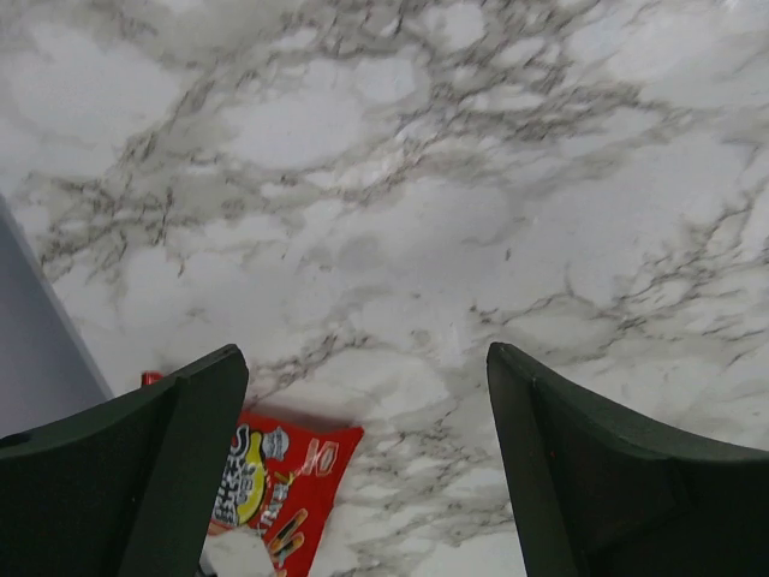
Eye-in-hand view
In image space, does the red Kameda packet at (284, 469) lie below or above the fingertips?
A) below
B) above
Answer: A
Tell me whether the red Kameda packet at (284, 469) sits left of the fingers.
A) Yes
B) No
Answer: A
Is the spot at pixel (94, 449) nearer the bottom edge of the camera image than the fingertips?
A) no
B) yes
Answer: B
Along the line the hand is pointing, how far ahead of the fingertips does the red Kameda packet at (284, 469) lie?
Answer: 1.4 cm
